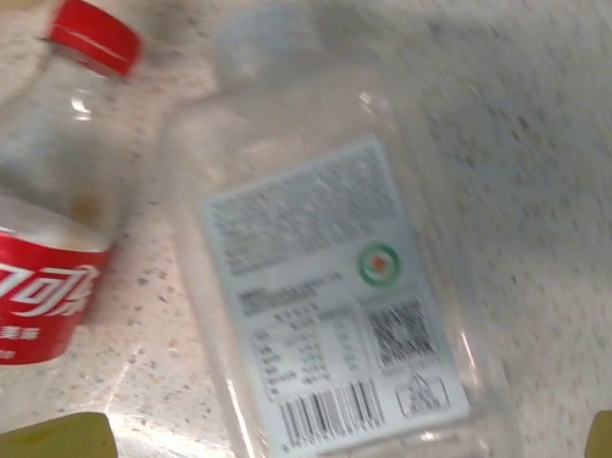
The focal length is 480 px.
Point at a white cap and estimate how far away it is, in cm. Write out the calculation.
Pixel: (268, 33)
Opposite edges: (213, 57), (308, 18)
Apparent size = sqrt((308 - 213)^2 + (57 - 18)^2) = 103 px
Real size: about 4.3 cm
Depth = focal length * real size / apparent size = 480 * 4.3 / 103 = 20.0 cm
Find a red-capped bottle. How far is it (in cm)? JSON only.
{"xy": [35, 189], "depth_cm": 16.4}
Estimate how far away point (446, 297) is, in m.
0.185
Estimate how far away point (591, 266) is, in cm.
17.7
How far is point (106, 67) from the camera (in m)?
0.172
